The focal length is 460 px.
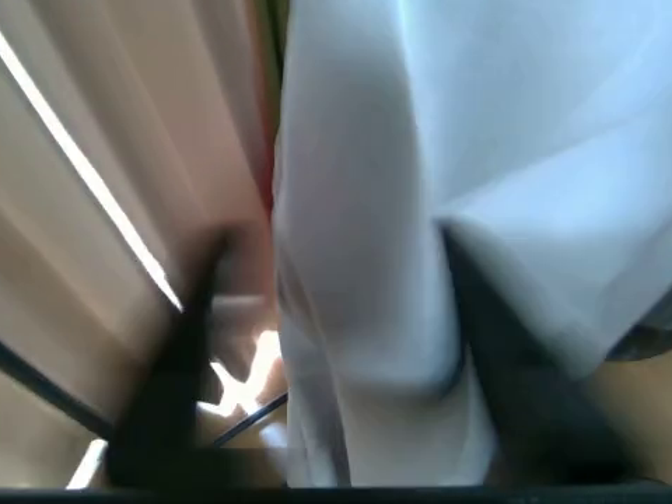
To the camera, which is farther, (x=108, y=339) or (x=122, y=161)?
(x=108, y=339)

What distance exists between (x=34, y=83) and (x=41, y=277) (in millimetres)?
315

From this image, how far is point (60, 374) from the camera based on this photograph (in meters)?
0.713

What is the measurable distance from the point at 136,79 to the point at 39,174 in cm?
16.3

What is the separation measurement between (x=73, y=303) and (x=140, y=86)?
365 millimetres

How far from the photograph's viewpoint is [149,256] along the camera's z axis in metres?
0.650

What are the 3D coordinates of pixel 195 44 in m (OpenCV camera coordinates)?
(-0.163, -0.240, 0.511)

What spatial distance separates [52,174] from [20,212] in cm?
8.9

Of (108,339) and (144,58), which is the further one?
(108,339)

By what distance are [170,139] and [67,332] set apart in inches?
14.10

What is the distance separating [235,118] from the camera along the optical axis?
60.7cm

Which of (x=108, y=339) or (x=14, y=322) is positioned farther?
(x=108, y=339)

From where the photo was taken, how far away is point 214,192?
701 mm

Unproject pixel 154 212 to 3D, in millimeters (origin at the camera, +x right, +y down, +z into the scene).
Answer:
(-252, -55, 608)

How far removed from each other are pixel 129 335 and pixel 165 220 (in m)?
0.283

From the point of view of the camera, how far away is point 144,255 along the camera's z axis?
2.118 feet

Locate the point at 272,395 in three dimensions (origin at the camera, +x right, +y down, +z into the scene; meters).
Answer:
(-0.158, 0.346, 1.088)

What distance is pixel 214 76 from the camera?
0.547 metres

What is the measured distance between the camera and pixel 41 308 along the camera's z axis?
63.8cm

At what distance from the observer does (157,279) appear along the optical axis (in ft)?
2.281

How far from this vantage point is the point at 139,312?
0.740 meters
